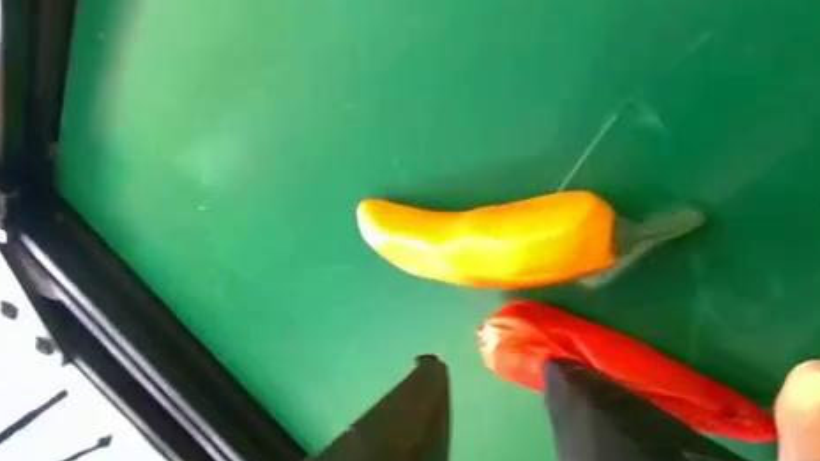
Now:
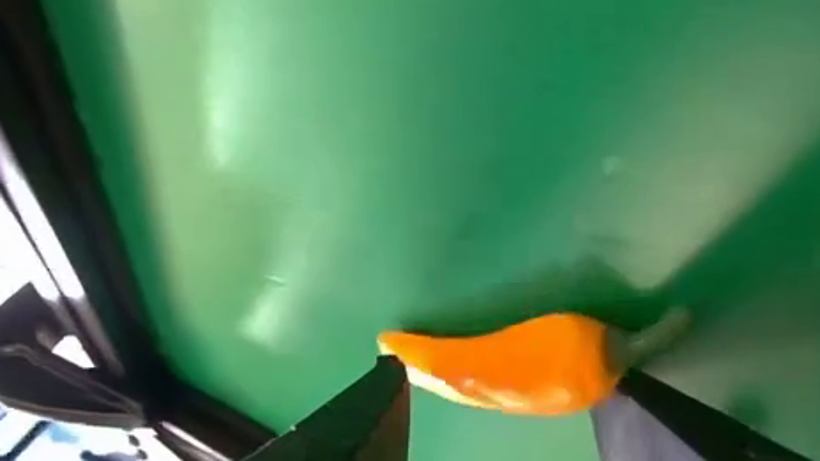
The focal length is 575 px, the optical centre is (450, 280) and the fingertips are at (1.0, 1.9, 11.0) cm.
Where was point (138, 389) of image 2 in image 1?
[10, 182]
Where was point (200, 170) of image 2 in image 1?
out of view
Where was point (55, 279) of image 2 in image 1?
out of view
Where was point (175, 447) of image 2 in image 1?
[22, 271]
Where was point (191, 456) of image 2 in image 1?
[38, 288]
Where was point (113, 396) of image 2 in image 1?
out of view
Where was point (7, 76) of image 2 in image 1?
out of view
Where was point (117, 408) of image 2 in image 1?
out of view
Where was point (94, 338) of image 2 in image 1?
out of view
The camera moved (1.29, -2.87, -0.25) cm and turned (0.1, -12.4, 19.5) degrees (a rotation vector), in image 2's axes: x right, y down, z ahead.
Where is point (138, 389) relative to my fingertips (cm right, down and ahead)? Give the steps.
Same point in image 1: (10, 182)
Lens distortion: small
Without the rotation = (10, 182) rotated by (-0.1, 12.4, -19.5) degrees = (174, 309)
Parallax in y = 309 - 389 = -80 px
Pixels from centre = 309 - 280 = 29 px
Depth = (focal length * move down - pixels from centre * move ahead) / parallax = (575 * (-2.87) - 29 * (-0.25)) / (-80) = (-1650.25 - (-7.25)) / (-80) = -1643 / (-80) = 20.5 cm
Right of the camera = (x - centre x) * depth / focal length = (138 - 450) * 20.5 / 575 = -11.1 cm
Down from the camera = (y - centre y) * depth / focal length = (389 - 280) * 20.5 / 575 = 3.9 cm
Offset = (right, down, depth) - fingertips = (-11.1, 3.9, 20.5) - (1.0, 1.9, 11.0) = (-12.1, 2.0, 9.5) cm
Between the fingers? no
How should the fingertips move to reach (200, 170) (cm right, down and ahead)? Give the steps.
Same point in image 1: out of view, so can't triangulate
Estimated depth ≈ 11.9 cm
Right of the camera = (x - centre x) * depth / focal length = (200 - 450) * 11.9 / 575 = -5.2 cm
Down from the camera = (y - centre y) * depth / focal length = (170 - 280) * 11.9 / 575 = -2.3 cm
Offset = (right, down, depth) - fingertips = (-5.2, -2.3, 11.9) - (1.0, 1.9, 11.0) = (-6.2, -4.2, 0.9) cm
Between the fingers? no
